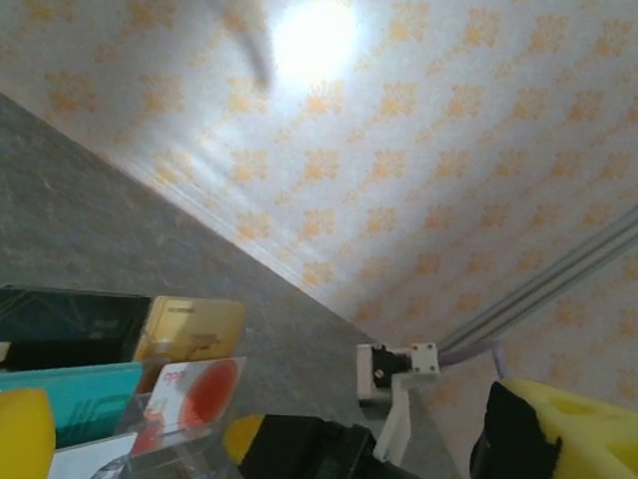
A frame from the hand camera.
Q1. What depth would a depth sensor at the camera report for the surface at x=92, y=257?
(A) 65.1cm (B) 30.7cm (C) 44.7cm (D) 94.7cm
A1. (C)

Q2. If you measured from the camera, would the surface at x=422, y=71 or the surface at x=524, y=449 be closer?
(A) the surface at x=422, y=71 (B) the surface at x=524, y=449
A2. (B)

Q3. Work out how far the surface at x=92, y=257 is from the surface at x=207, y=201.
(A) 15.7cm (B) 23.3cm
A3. (B)

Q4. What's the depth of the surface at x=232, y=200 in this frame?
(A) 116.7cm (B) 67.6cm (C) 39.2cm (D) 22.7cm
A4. (B)

